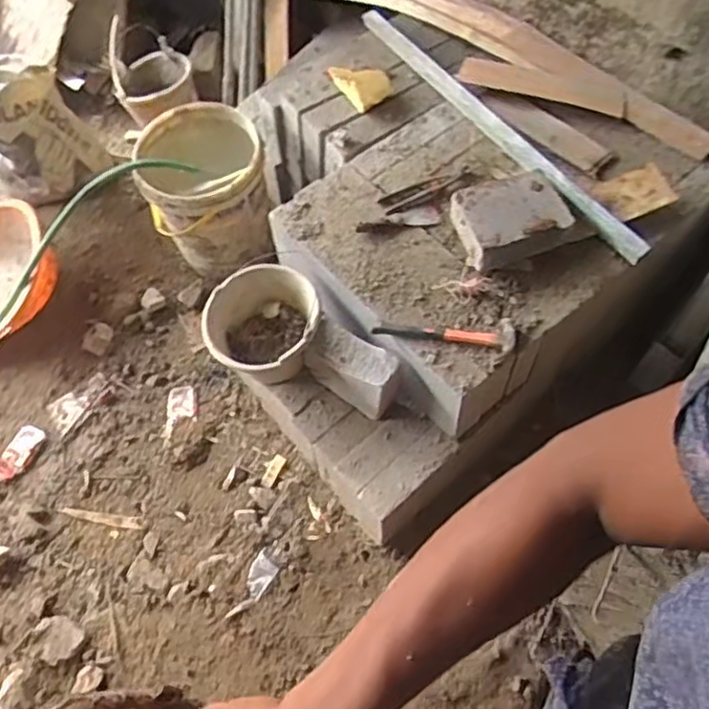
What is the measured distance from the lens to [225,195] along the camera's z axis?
5.334 ft

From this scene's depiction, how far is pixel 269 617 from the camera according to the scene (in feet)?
4.718

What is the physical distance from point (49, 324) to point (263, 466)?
0.733 meters

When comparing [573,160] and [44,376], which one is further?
[44,376]

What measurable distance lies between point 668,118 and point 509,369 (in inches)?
27.25

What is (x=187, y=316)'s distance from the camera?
186.6cm

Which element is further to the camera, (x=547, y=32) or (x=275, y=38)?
(x=275, y=38)

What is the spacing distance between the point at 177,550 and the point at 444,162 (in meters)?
1.047

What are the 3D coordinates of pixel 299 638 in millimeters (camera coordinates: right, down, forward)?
(-114, 592, 1429)

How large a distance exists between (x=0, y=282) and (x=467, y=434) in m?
1.355

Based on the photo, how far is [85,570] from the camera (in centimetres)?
151.1

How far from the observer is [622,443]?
38.9 cm

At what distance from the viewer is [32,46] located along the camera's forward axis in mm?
2315

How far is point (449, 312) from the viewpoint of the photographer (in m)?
1.327

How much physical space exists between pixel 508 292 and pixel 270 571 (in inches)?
30.26

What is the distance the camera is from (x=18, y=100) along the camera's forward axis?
1.718 m

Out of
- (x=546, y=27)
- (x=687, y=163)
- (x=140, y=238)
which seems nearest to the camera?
(x=687, y=163)

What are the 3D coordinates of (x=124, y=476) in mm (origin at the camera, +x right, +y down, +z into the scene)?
(-544, 289, 1626)

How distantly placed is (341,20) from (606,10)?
30.89 inches

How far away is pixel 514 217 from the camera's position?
4.439ft

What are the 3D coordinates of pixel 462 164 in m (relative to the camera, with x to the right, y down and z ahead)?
(0.237, -0.414, 1.498)

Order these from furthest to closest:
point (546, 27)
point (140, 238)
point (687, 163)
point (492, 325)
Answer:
point (140, 238)
point (546, 27)
point (687, 163)
point (492, 325)
